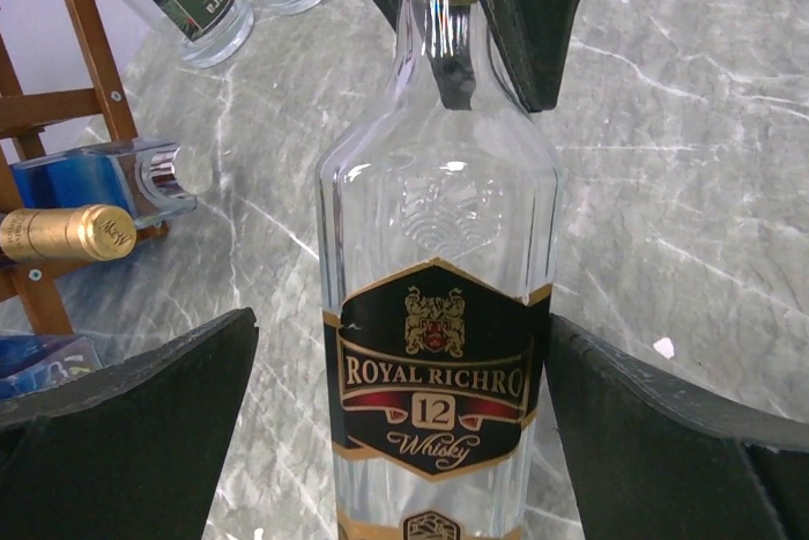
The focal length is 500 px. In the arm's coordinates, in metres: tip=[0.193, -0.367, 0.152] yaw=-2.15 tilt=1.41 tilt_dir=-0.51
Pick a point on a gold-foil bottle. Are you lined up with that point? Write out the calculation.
Gold-foil bottle: at (62, 232)
Going straight down, the gripper lands at: (397, 324)
Error right in the image ≈ -0.186 m
Error up in the image ≈ 0.077 m
Image right, in the arm's axes = (cos(yaw), sin(yaw)) = (cos(-2.15), sin(-2.15)) = (-0.547, -0.837)
Image up, in the arm's axes = (-sin(yaw), cos(yaw)) = (0.837, -0.547)
Move = error right × image right + error up × image up = -0.186 × (-0.547, -0.837) + 0.077 × (0.837, -0.547) = (0.166, 0.114) m
Goal = tip + move = (0.193, -0.367) + (0.166, 0.114) = (0.359, -0.253) m
Distance to move = √(0.166² + 0.114²) = 0.201 m
Lined up (within 0.02 m)? 0.201 ≥ 0.02, so no
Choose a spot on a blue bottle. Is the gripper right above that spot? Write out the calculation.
Blue bottle: at (81, 175)
Going straight down, the gripper lands at: (397, 324)
Error right in the image ≈ -0.261 m
Error up in the image ≈ 0.162 m
Image right, in the arm's axes = (cos(yaw), sin(yaw)) = (cos(-2.15), sin(-2.15)) = (-0.547, -0.837)
Image up, in the arm's axes = (-sin(yaw), cos(yaw)) = (0.837, -0.547)
Move = error right × image right + error up × image up = -0.261 × (-0.547, -0.837) + 0.162 × (0.837, -0.547) = (0.278, 0.130) m
Goal = tip + move = (0.193, -0.367) + (0.278, 0.130) = (0.471, -0.237) m
Distance to move = √(0.278² + 0.130²) = 0.307 m
Lined up (within 0.02 m)? 0.307 ≥ 0.02, so no
